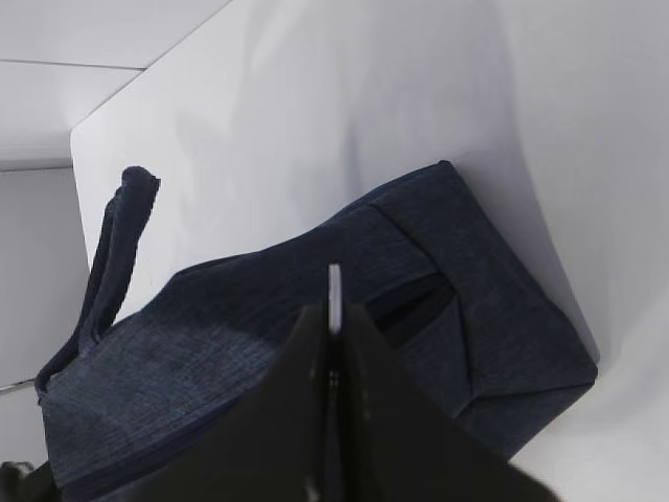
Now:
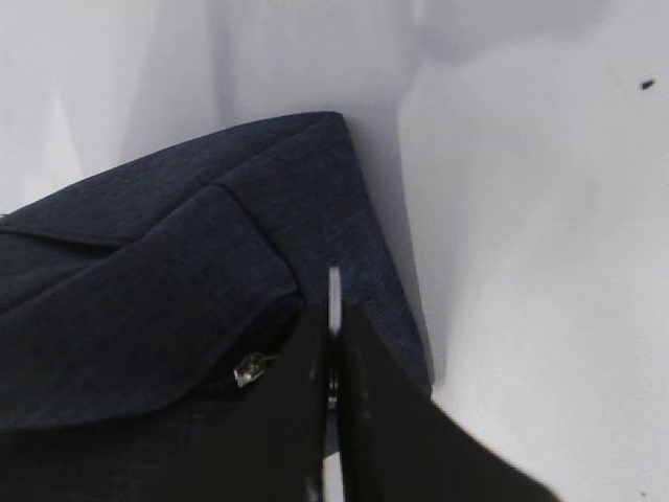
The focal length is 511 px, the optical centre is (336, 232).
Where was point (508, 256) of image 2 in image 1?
[643, 285]
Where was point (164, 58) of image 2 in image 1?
[316, 133]
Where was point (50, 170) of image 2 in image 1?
[217, 230]
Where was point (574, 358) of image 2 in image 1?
out of view
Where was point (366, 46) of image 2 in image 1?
[495, 112]
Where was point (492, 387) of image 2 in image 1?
[637, 409]
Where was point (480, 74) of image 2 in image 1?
[603, 128]
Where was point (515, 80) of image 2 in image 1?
[637, 131]
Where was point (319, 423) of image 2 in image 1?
on the gripper
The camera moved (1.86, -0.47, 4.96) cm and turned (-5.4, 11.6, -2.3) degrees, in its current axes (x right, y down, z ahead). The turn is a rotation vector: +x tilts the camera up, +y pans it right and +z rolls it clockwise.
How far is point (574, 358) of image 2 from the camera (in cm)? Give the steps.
Same point in image 1: out of view, so can't triangulate
Estimated depth ≈ 21.2 cm
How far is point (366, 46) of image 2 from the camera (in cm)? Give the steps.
Same point in image 1: (495, 112)
Lens distortion: small
With the camera's turn undone = (495, 112) rotated by (5.4, -11.6, 2.3) degrees = (395, 70)
Disparity in x = 395 − 366 = 29 px
Pixels from centre = 395 − 336 = 59 px
Depth = (focal length × move right − pixels from centre × move ahead) ÷ disparity = (511 × 1.86 − 59 × 4.96) ÷ 29 = (950.46 − 292.64) ÷ 29 = 657.82 ÷ 29 = 22.7 cm
